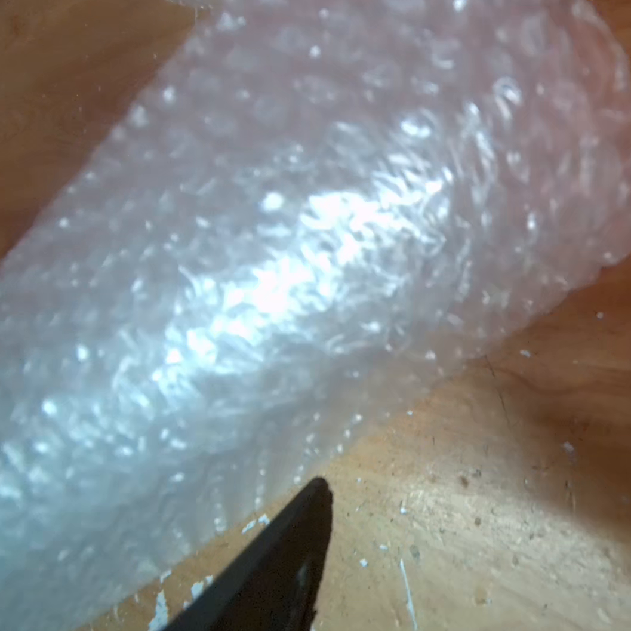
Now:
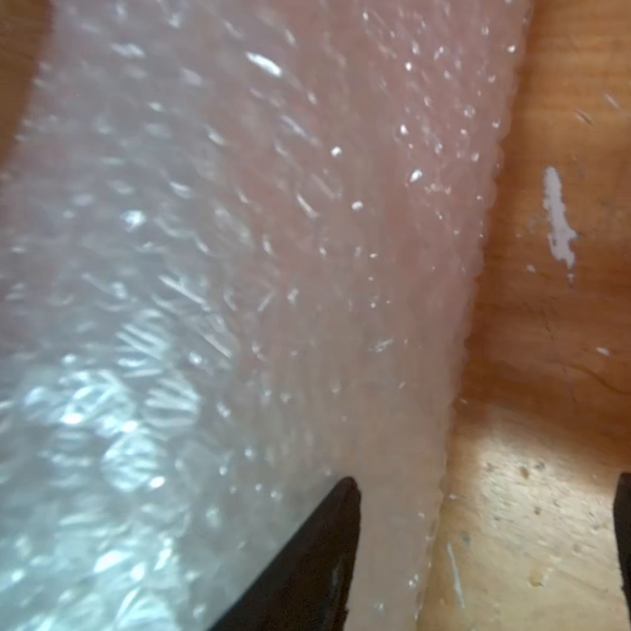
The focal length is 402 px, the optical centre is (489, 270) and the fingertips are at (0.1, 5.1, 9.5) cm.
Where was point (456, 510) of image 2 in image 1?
[406, 523]
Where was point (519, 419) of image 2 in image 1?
[456, 427]
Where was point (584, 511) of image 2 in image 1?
[519, 520]
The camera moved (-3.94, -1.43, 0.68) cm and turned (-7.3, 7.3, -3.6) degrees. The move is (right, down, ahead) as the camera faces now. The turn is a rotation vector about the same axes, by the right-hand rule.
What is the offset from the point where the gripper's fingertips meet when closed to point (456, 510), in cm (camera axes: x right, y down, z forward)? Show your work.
Same point in image 1: (406, 523)
Lens distortion: small
Corrected for the turn = (406, 523) rotated by (7.3, -7.3, 3.6) degrees = (345, 457)
Shift in x = 345 - 456 = -111 px
Pixels from centre = 345 - 489 = -144 px
Depth = (focal length * move right - pixels from centre * move ahead) / shift = (402 * (-3.94) - (-144) * 0.68) / (-111) = (-1583.88 - (-97.92)) / (-111) = -1485.96 / (-111) = 13.4 cm
Right of the camera ~ -1.1 cm
Down from the camera ~ 7.5 cm
From the fingertips = (right, down, depth) - fingertips = (-1.1, 7.5, 13.4) - (0.1, 5.1, 9.5) = (-1.2, 2.4, 3.9) cm
If I closed now, would that point be between the fingertips? no
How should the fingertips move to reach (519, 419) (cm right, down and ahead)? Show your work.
Same point in image 1: (456, 427)
Lens distortion: small
Corrected for the turn = (456, 427) rotated by (7.3, -7.3, 3.6) degrees = (398, 369)
Shift in x = 398 - 519 = -121 px
Pixels from centre = 398 - 489 = -91 px
Depth = (focal length * move right - pixels from centre * move ahead) / shift = (402 * (-3.94) - (-91) * 0.68) / (-121) = (-1583.88 - (-61.88)) / (-121) = -1522 / (-121) = 12.6 cm
Right of the camera ~ 0.9 cm
Down from the camera ~ 4.4 cm
From the fingertips = (right, down, depth) - fingertips = (0.9, 4.4, 12.6) - (0.1, 5.1, 9.5) = (0.8, -0.7, 3.1) cm
If I closed now, would that point be between the fingertips? no
